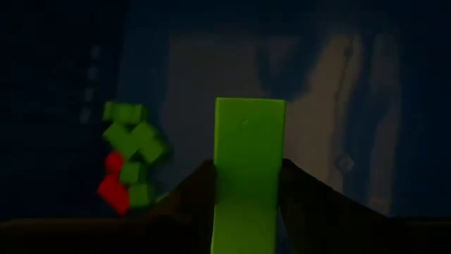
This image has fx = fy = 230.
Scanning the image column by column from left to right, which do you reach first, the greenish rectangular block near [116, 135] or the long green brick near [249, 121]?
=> The greenish rectangular block
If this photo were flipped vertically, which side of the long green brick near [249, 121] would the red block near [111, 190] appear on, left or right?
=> Left
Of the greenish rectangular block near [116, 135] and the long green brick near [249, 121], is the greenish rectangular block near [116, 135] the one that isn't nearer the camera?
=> Yes
